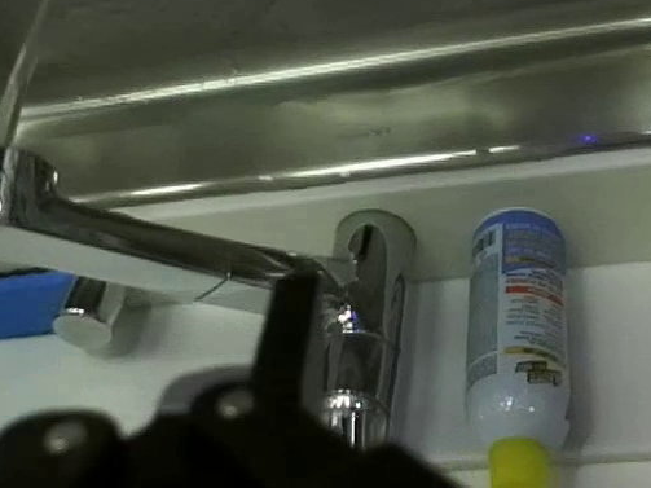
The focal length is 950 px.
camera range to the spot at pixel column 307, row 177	669 millimetres.
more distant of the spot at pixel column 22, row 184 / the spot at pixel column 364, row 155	The spot at pixel column 364, row 155.
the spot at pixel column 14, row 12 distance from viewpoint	750 millimetres.
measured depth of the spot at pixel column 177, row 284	538 millimetres.
